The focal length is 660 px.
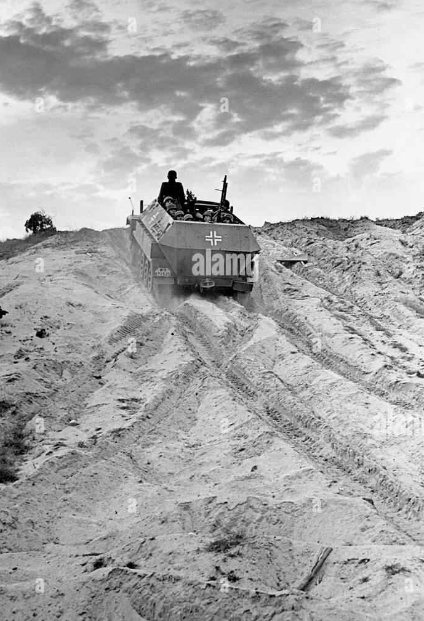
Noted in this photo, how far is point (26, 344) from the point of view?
34.8 ft

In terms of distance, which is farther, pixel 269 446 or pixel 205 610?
pixel 269 446

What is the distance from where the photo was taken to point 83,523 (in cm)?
619

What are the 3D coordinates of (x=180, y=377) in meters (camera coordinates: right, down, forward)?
(-0.46, 0.97, 9.67)

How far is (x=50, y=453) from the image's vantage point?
7.33 metres

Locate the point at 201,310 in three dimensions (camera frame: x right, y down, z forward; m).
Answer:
(-0.20, -0.01, 13.05)

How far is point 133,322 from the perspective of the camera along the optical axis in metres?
12.2

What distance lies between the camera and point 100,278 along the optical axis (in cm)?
1626

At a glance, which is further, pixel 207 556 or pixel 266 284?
pixel 266 284

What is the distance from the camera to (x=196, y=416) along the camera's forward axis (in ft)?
28.0

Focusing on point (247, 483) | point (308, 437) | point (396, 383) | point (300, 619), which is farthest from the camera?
point (396, 383)

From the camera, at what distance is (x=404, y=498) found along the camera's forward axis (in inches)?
247

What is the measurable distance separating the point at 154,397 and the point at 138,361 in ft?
5.65

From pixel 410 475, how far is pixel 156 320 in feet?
22.4

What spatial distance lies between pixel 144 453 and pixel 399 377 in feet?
12.8

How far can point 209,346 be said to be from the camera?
37.5ft

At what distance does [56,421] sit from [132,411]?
933 millimetres

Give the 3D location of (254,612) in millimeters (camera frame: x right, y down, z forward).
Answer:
(284, 2014, 4483)

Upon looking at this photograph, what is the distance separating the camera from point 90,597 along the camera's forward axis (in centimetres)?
484

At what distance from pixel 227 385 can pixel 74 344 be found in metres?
2.89

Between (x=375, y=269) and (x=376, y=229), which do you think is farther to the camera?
(x=376, y=229)

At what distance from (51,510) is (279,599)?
2.68 m

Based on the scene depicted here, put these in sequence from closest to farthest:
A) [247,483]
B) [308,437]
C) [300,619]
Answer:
[300,619], [247,483], [308,437]
